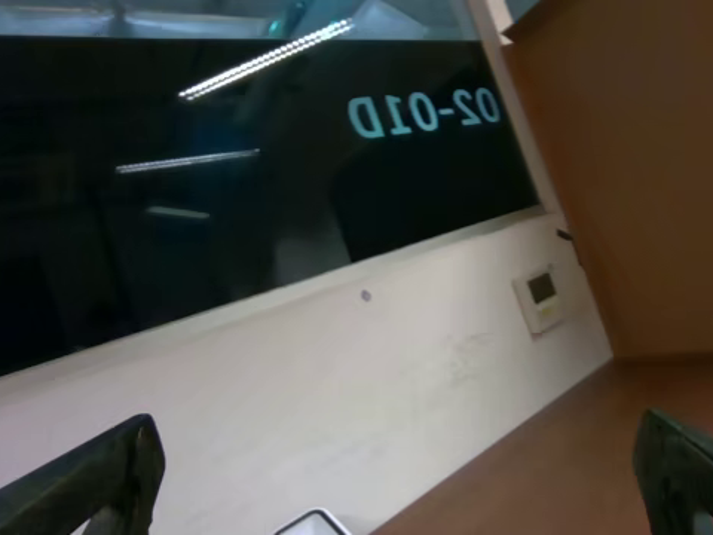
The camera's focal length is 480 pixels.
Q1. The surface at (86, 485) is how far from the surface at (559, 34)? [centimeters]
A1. 121.6 cm

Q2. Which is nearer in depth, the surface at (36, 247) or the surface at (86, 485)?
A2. the surface at (86, 485)

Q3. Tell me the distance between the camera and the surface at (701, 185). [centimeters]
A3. 86.3 cm

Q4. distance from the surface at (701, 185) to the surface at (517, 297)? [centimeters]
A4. 41.1 cm

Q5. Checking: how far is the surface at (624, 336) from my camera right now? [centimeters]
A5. 105.2 cm

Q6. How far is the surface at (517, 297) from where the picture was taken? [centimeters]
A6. 95.3 cm

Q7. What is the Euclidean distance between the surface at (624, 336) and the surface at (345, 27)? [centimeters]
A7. 90.1 cm

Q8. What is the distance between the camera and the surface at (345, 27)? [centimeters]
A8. 94.9 cm

